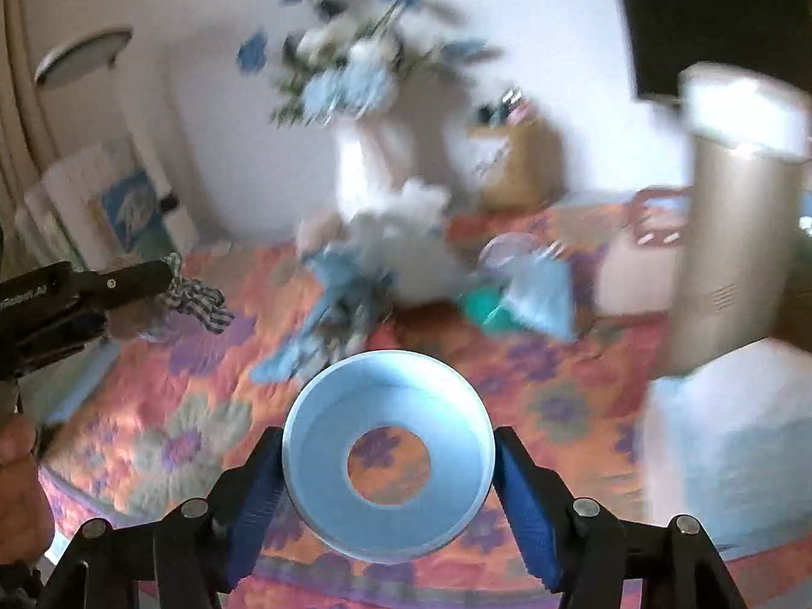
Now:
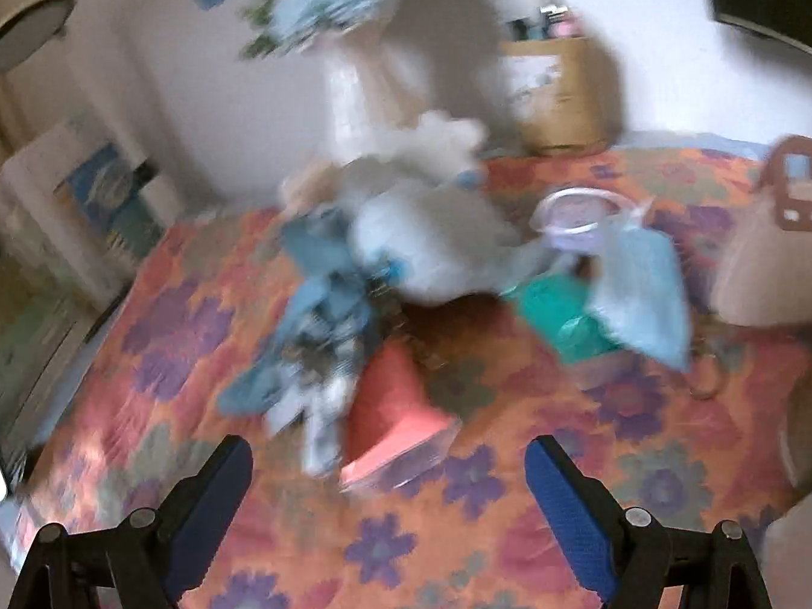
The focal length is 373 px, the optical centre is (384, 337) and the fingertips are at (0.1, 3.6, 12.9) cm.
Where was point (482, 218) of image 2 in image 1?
[445, 255]
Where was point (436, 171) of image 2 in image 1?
[415, 223]
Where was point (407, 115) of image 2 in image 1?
[395, 180]
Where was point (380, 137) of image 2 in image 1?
[375, 196]
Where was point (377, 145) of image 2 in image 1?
[372, 202]
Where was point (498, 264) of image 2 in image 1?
[454, 284]
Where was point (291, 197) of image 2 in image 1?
[305, 237]
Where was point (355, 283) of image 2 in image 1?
[365, 288]
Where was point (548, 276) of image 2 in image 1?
[483, 288]
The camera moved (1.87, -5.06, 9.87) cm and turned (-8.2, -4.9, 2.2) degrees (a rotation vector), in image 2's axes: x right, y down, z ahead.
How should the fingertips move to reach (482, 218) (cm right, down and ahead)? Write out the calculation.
Same point in image 1: (445, 255)
Lens distortion: too large to triangulate
Estimated depth ~ 18.4 cm
Right of the camera ~ 5.1 cm
Down from the camera ~ -6.2 cm
From the fingertips = (right, down, depth) - fingertips = (5.1, -6.2, 18.4) - (0.1, 3.6, 12.9) = (5.0, -9.8, 5.5) cm
Is that point where the fingertips would close? no
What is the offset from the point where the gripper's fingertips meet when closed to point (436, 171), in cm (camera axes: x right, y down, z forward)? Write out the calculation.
Same point in image 1: (415, 223)
Lens distortion: too large to triangulate
Estimated depth ~ 23.3 cm
Right of the camera ~ 3.5 cm
Down from the camera ~ -11.3 cm
From the fingertips = (right, down, depth) - fingertips = (3.5, -11.3, 23.3) - (0.1, 3.6, 12.9) = (3.4, -14.9, 10.4) cm
Is that point where the fingertips would close? no
